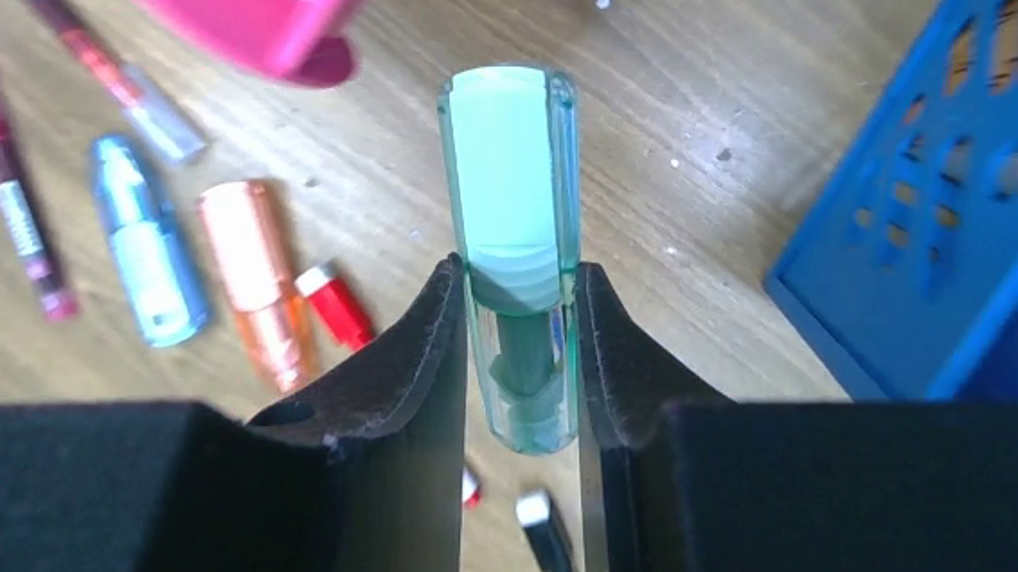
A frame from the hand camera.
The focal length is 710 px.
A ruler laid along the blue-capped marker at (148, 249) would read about 8.5 cm.
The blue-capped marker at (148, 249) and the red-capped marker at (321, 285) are 7.1 cm apart.
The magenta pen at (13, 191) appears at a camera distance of 28.1 cm.
